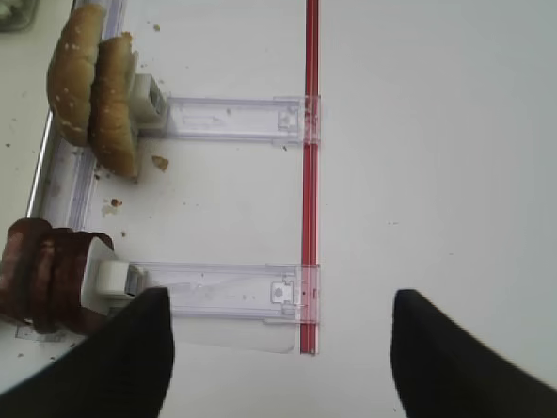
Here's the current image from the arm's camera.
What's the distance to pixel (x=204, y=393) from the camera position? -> 0.289 m
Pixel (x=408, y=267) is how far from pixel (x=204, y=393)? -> 0.155 m
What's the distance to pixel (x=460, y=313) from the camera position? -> 0.303 m
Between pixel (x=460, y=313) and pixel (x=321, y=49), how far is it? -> 0.225 m
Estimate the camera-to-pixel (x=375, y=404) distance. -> 0.286 m
